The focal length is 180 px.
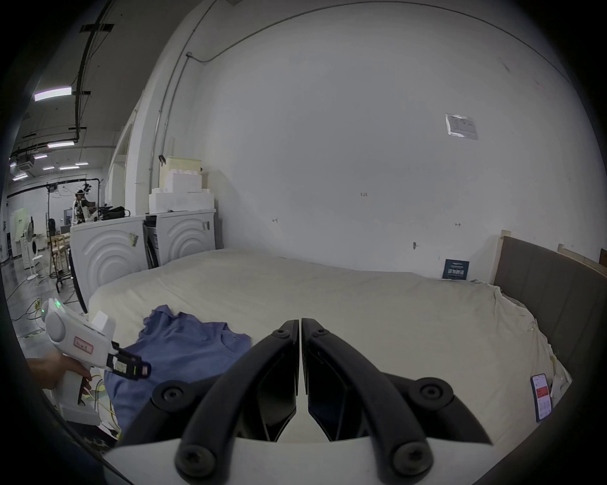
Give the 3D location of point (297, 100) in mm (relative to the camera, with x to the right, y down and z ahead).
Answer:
(-49, -1091, 1093)

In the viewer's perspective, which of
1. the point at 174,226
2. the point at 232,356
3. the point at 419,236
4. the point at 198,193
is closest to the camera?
the point at 232,356

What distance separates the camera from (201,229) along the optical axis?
1.369 metres

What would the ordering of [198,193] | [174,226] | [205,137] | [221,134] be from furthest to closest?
[205,137] > [221,134] > [198,193] > [174,226]

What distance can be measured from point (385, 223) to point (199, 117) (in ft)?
7.739

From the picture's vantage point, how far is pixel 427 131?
78.2 cm

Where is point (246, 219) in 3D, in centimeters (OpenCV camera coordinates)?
(-49.4, -19.8, 147.8)

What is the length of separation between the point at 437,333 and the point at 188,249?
1606 mm

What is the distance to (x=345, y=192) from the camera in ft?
3.567

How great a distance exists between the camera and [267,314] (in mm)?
567

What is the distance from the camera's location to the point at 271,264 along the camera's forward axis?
3.583ft

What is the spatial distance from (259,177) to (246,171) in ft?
0.524

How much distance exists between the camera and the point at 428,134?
0.783 meters

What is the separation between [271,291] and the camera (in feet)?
2.427

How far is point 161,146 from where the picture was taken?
1.478 m

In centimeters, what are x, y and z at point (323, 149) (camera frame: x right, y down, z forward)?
(13.4, -62.8, 109.2)

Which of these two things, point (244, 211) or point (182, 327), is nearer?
point (182, 327)

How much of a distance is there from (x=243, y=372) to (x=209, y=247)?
1628 millimetres

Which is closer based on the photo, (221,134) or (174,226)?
(174,226)

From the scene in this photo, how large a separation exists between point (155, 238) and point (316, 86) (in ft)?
5.344

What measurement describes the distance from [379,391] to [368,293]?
0.756 m

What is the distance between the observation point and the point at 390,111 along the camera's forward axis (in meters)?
0.849

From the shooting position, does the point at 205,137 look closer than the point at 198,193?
No
